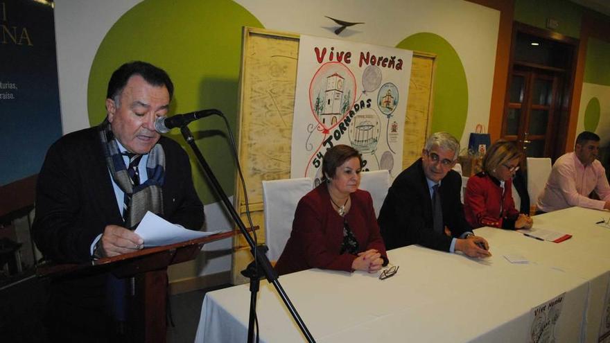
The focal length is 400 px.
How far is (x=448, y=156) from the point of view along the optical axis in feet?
7.26

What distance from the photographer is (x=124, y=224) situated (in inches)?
53.5

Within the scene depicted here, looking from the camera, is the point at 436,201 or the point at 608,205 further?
the point at 608,205

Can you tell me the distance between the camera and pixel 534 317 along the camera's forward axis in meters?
1.48

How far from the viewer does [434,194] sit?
235 cm

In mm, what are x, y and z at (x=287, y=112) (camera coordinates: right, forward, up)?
(-135, 3068, 449)

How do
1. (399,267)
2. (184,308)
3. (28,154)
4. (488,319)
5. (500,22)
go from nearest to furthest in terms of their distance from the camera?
(488,319)
(399,267)
(28,154)
(184,308)
(500,22)

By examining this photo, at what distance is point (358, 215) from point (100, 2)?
2.02 m

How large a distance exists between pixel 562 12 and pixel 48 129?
260 inches

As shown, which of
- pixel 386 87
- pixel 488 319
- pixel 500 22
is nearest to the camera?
pixel 488 319

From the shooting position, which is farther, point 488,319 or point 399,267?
point 399,267

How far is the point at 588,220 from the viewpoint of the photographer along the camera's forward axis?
2818 millimetres

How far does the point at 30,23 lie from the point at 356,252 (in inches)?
83.5

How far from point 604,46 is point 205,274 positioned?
24.5 feet

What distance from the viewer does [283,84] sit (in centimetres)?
302

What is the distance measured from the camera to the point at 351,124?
11.4 ft

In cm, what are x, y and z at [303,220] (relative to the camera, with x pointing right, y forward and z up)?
(0, 189, -23)

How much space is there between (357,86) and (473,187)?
4.41 ft

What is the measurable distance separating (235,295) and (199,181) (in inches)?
67.2

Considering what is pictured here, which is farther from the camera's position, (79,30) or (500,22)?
(500,22)

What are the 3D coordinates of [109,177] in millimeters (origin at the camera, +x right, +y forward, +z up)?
(-660, 1356, -21)

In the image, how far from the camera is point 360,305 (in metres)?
1.42

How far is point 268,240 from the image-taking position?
7.27ft
